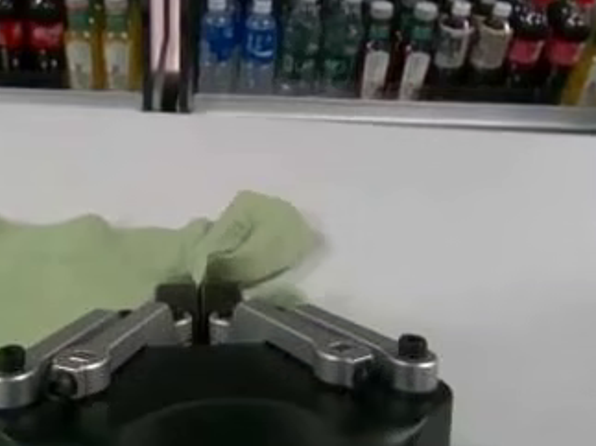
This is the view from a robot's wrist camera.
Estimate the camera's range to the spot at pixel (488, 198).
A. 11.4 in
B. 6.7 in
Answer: A
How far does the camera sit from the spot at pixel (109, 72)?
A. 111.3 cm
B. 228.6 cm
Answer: A
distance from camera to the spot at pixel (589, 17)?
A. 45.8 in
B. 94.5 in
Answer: A
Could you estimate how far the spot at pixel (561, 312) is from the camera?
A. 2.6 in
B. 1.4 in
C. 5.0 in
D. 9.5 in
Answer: D
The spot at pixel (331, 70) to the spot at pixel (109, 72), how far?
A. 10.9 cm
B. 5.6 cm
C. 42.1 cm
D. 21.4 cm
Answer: C
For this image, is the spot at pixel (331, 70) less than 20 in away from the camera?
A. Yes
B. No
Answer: B
